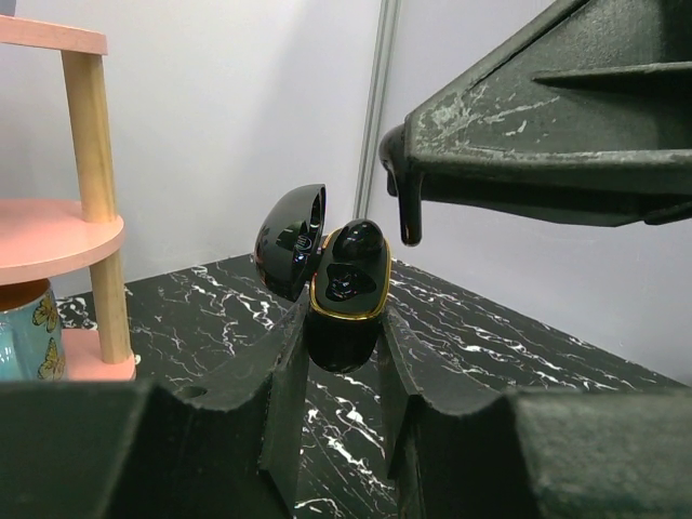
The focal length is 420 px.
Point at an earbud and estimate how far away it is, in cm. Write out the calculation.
Pixel: (359, 240)
Edge pixels: (336, 239), (383, 239)
Span in pixels = 383 - 336 = 47 px
True span ≈ 1.5 cm
Distance from the camera = focal length · true span / span in pixels = 420 · 1.5 / 47 = 13.4 cm
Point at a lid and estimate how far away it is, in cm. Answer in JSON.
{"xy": [287, 260], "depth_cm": 11.6}
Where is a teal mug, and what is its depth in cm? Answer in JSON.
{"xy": [32, 354], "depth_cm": 36.7}
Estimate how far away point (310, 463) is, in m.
0.414
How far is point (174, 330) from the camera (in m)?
0.588
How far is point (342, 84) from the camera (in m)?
0.878
